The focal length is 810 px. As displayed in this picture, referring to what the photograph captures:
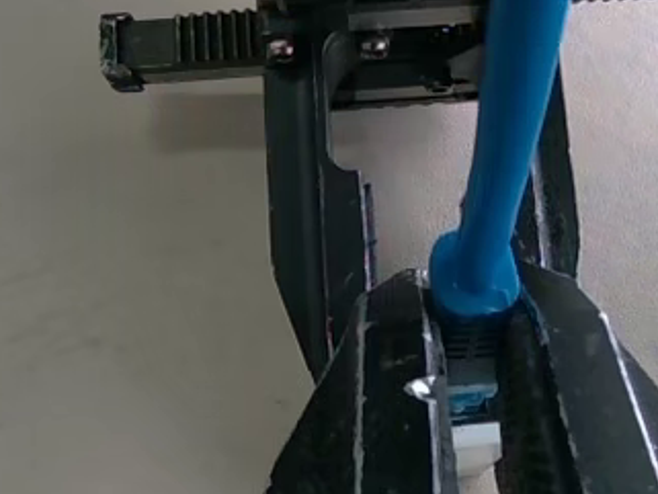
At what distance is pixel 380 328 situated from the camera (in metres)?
0.079

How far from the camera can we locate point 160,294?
5.71 inches

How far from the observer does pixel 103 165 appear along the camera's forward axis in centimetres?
15.4

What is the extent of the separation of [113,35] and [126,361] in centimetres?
5.5

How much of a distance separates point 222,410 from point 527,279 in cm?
7.1

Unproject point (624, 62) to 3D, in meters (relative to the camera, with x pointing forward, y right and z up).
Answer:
(0.160, 0.060, 0.038)

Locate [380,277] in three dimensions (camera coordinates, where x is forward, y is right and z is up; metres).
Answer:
(0.145, 0.009, -0.005)

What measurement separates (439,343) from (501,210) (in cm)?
1.5

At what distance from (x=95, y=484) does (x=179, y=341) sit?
0.026 meters

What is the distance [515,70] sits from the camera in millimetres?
60

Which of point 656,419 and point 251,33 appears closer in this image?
point 656,419

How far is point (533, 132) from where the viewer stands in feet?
0.209

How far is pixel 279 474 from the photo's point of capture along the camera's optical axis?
0.068 metres

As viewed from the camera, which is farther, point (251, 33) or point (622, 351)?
point (251, 33)

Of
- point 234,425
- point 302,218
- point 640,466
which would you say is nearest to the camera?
point 640,466

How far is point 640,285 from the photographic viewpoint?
0.472 ft

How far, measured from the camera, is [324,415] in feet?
0.231

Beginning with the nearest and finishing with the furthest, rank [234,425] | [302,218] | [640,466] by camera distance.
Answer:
[640,466] → [302,218] → [234,425]

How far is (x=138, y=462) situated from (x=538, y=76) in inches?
3.95

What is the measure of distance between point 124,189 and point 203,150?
16 mm

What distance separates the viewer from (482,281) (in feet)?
0.251

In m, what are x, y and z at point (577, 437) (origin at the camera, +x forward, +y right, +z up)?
(0.063, 0.019, -0.015)

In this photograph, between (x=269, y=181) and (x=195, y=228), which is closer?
(x=269, y=181)
